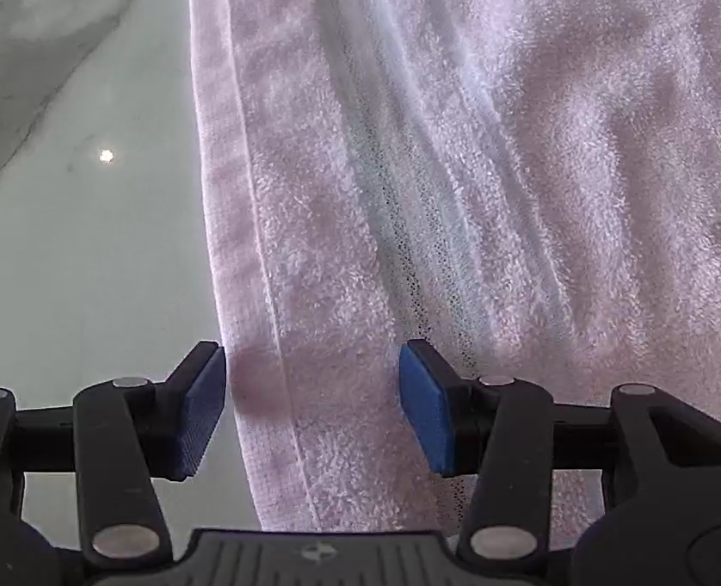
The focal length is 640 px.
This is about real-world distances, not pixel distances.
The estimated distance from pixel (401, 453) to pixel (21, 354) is 113 millimeters.
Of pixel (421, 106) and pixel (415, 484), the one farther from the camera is pixel (421, 106).
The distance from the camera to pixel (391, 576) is 62 millimeters.
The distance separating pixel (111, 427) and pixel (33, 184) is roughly 138 millimeters.
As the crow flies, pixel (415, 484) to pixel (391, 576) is 105 millimeters.
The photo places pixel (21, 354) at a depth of 172 millimeters.
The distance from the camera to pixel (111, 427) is 87 millimeters.
